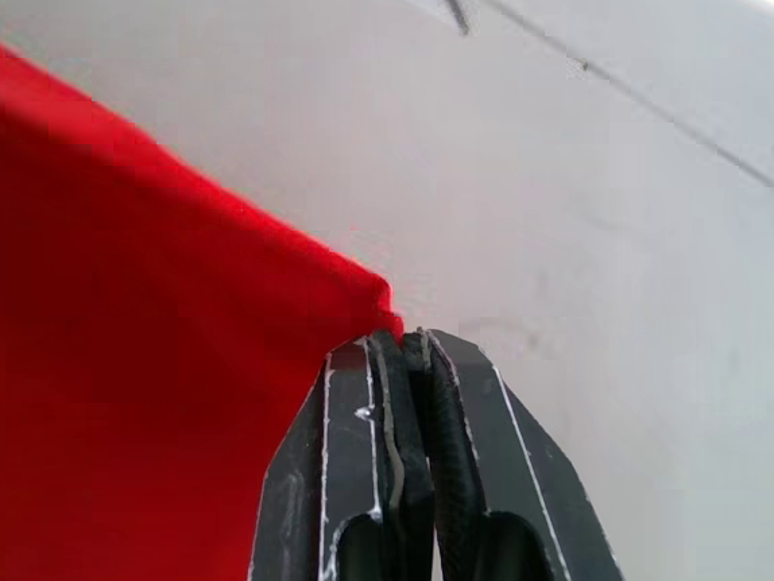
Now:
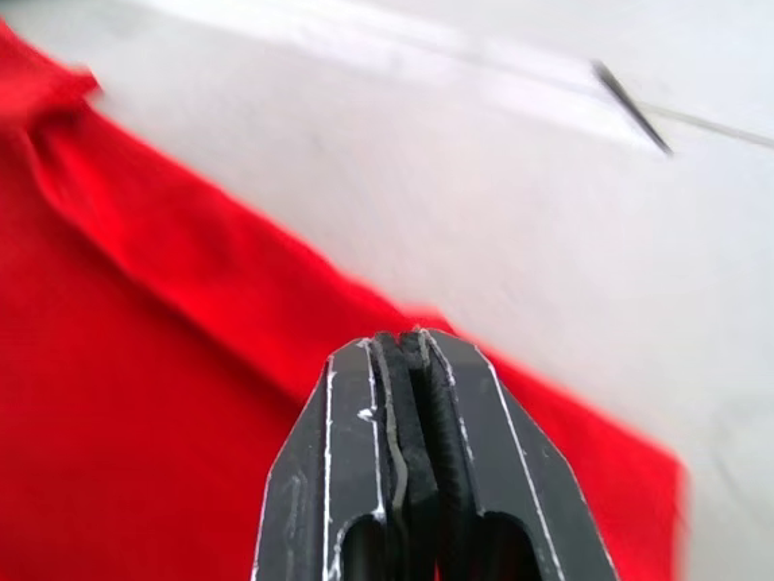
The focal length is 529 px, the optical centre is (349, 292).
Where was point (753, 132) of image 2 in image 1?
[544, 41]
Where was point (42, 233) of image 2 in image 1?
out of view
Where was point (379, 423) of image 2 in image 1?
on the gripper
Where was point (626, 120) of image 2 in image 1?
out of view
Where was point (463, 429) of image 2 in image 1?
on the gripper
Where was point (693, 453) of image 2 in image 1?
hidden
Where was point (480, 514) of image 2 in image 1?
on the gripper
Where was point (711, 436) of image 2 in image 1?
hidden
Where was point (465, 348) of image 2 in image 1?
on the gripper
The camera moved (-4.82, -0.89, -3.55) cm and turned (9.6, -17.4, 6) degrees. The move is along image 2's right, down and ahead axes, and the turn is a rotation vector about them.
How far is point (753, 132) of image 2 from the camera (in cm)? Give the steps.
Same point in image 1: (544, 41)
Lens distortion: too large to triangulate
Depth by eye ~ 24.2 cm
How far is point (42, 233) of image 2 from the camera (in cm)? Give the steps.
Same point in image 1: out of view, so can't triangulate
Depth by eye ~ 20.5 cm
